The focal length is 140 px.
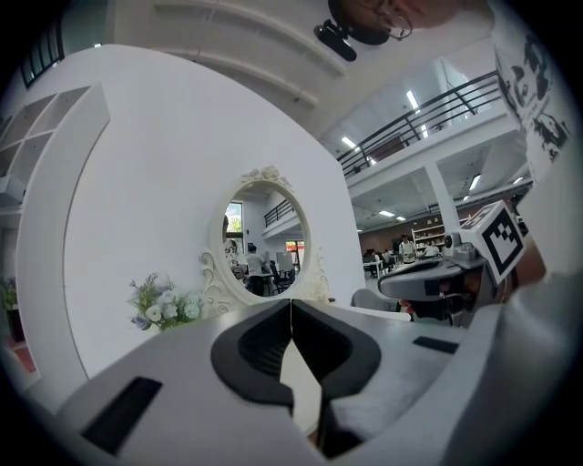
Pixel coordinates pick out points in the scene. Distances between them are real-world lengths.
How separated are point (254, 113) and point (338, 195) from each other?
942mm

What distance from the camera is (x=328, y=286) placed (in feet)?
2.638

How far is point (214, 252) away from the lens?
0.473 m

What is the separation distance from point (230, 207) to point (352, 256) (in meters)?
0.997

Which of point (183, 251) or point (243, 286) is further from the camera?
point (243, 286)

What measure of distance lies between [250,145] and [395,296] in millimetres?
901

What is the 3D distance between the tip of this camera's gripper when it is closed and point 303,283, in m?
0.612

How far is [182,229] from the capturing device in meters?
0.442

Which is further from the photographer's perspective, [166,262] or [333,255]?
[333,255]

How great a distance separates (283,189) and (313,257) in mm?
411

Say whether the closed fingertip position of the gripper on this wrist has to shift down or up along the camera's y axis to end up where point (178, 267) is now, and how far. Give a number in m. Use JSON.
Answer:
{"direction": "down", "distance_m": 0.070}

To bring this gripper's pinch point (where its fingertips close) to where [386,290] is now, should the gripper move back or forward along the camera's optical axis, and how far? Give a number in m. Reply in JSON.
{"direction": "forward", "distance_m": 0.039}

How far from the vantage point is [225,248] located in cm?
51.7

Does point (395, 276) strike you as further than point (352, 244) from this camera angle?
No

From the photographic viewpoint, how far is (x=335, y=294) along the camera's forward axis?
2.783 ft

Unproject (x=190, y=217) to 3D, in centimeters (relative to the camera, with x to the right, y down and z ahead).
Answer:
(-39.3, -5.9, 46.6)

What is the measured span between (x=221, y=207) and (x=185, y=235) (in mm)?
181

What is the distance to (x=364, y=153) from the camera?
3.035 metres

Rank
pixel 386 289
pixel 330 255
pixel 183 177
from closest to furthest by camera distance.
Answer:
pixel 386 289
pixel 183 177
pixel 330 255

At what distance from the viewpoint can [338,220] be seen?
3.459 feet

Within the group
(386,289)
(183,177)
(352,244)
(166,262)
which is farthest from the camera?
(352,244)

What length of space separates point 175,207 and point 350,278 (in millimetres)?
1168

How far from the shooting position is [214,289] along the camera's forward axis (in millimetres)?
449

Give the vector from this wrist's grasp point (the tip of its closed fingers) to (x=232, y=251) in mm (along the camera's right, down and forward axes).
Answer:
(-254, 25, 437)

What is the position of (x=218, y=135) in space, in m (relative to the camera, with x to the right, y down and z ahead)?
(-0.396, -0.529, 0.598)

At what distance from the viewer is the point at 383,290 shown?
0.153 m

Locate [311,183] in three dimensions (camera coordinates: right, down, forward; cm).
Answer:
(13.8, -35.4, 94.2)
